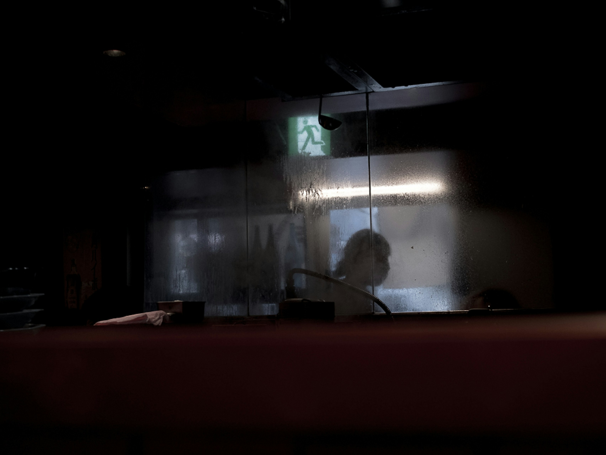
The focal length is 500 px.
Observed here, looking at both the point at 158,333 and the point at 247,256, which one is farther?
the point at 247,256

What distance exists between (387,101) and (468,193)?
72 cm

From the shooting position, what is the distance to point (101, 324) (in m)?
1.55

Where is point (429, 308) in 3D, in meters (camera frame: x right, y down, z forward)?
(0.71, 0.45, 2.84)

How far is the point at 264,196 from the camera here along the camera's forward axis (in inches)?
124

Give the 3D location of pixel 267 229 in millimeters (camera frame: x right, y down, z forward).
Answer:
(-219, 14, 3126)

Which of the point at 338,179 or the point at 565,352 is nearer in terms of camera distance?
the point at 565,352

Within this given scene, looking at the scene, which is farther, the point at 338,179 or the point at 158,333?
the point at 338,179

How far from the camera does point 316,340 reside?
2.05ft

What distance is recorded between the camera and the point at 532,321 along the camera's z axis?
2.64ft

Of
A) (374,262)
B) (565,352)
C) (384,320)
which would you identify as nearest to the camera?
(565,352)

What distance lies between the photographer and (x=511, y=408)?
579mm

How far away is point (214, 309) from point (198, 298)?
122 mm

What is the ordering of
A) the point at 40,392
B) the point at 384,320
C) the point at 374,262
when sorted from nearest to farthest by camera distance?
the point at 40,392, the point at 384,320, the point at 374,262

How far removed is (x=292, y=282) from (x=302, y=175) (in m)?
0.69

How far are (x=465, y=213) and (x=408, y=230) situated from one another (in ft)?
1.08

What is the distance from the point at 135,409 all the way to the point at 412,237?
7.86 feet

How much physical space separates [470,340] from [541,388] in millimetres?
93

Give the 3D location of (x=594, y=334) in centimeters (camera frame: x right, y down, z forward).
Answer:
(34, 12, 58)

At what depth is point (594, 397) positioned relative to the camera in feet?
1.85

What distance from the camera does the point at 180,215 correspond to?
327cm

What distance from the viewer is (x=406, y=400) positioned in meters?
0.60

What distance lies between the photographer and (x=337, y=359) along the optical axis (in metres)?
0.62
